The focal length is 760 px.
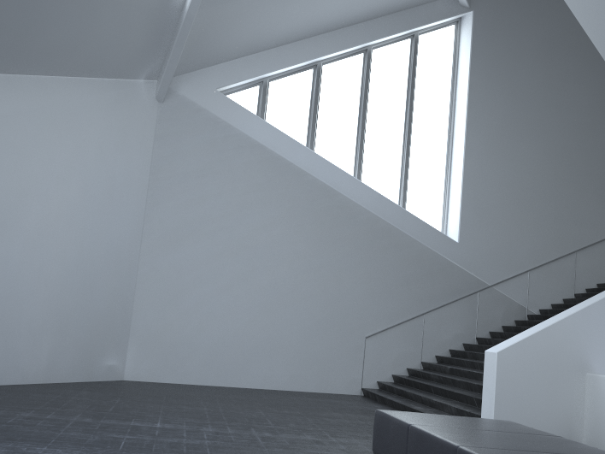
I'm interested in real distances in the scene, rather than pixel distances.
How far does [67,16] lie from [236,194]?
5437mm

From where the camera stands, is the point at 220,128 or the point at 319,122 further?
the point at 319,122

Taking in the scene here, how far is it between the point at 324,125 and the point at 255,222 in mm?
3166

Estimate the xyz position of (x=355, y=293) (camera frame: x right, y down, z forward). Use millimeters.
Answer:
(1165, 1480, 16895)

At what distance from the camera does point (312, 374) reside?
642 inches

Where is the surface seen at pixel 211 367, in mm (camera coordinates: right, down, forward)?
(-1846, 2839, 15358)

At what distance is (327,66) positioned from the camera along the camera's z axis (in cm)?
1778

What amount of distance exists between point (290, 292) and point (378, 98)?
212 inches

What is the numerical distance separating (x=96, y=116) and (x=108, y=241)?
2.30m

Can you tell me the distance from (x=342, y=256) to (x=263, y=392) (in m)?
3.55

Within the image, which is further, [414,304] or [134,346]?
[414,304]

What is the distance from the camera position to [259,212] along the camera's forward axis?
16080 millimetres

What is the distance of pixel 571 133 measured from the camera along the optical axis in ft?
65.8

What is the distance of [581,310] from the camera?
11.2 metres

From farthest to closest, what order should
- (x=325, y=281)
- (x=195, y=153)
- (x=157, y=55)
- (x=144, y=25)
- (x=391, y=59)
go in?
(x=391, y=59) > (x=325, y=281) > (x=195, y=153) > (x=157, y=55) > (x=144, y=25)

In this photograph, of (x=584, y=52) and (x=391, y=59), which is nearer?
(x=391, y=59)

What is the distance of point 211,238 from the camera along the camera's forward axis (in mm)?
15573

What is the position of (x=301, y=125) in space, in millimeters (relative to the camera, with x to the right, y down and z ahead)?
(-31, -2334, 17360)

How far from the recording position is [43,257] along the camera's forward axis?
40.7ft

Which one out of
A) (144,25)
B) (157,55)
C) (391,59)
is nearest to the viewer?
(144,25)

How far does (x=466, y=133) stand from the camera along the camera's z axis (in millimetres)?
18591

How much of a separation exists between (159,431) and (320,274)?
8.28 metres

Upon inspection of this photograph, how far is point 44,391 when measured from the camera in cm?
1146
